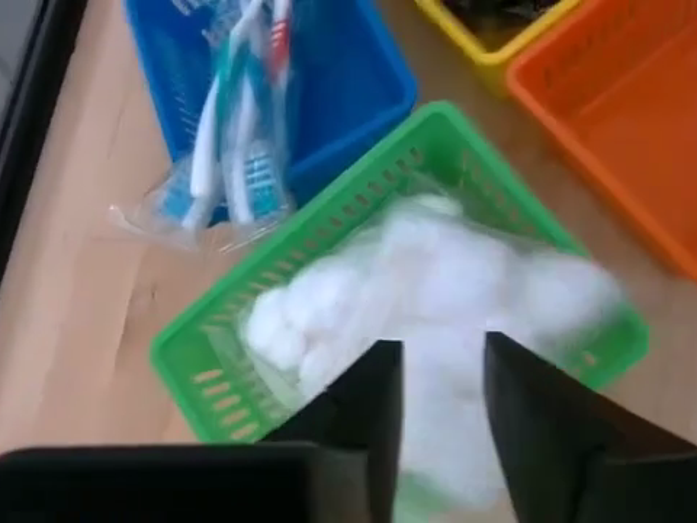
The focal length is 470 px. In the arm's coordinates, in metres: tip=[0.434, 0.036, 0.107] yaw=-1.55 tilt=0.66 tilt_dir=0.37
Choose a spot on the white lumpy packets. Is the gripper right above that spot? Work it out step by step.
White lumpy packets: pixel (423, 297)
Where the gripper would land: (467, 361)
Offset right in the image ≈ -0.015 m
Offset up in the image ≈ 0.022 m
Image right, in the arm's axes = (cos(yaw), sin(yaw)) = (cos(-1.55), sin(-1.55)) = (0.021, -1.000)
Image up, in the arm's axes = (-sin(yaw), cos(yaw)) = (1.000, 0.021)
Move = offset right × image right + offset up × image up = -0.015 × (0.021, -1.000) + 0.022 × (1.000, 0.021) = (0.022, 0.015) m
Goal = tip + move = (0.434, 0.036) + (0.022, 0.015) = (0.456, 0.051) m
Distance to move = √(0.022² + 0.015²) = 0.027 m
Lined up (within 0.02 m)? 0.027 ≥ 0.02, so no
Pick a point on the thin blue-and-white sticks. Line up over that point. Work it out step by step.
Thin blue-and-white sticks: pixel (227, 122)
Where the gripper would land: (467, 361)
Offset right in the image ≈ -0.096 m
Offset up in the image ≈ 0.101 m
Image right, in the arm's axes = (cos(yaw), sin(yaw)) = (cos(-1.55), sin(-1.55)) = (0.021, -1.000)
Image up, in the arm's axes = (-sin(yaw), cos(yaw)) = (1.000, 0.021)
Move = offset right × image right + offset up × image up = -0.096 × (0.021, -1.000) + 0.101 × (1.000, 0.021) = (0.099, 0.098) m
Goal = tip + move = (0.434, 0.036) + (0.099, 0.098) = (0.533, 0.134) m
Distance to move = √(0.099² + 0.098²) = 0.139 m
Lined up already (within 0.02 m)? 0.139 ≥ 0.02, so no
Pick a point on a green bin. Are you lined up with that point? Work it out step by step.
Green bin: pixel (215, 376)
Where the gripper would land: (467, 361)
Offset right in the image ≈ -0.108 m
Offset up in the image ≈ -0.003 m
Image right, in the arm's axes = (cos(yaw), sin(yaw)) = (cos(-1.55), sin(-1.55)) = (0.021, -1.000)
Image up, in the arm's axes = (-sin(yaw), cos(yaw)) = (1.000, 0.021)
Move = offset right × image right + offset up × image up = -0.108 × (0.021, -1.000) + (-0.003) × (1.000, 0.021) = (-0.005, 0.108) m
Goal = tip + move = (0.434, 0.036) + (-0.005, 0.108) = (0.429, 0.144) m
Distance to move = √((-0.005)² + 0.108²) = 0.108 m
Lined up (within 0.02 m)? 0.108 ≥ 0.02, so no
